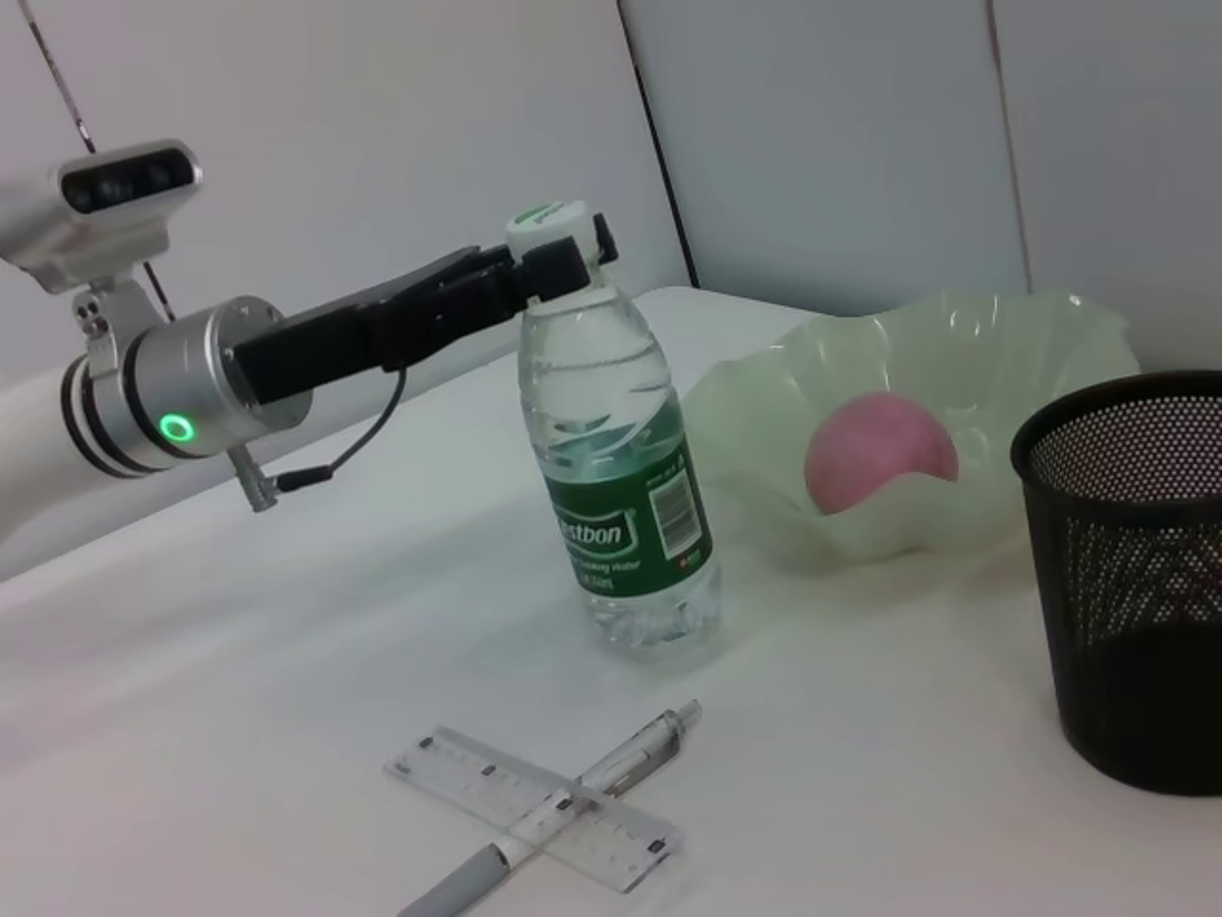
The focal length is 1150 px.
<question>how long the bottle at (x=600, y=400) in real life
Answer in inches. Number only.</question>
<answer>7.0</answer>
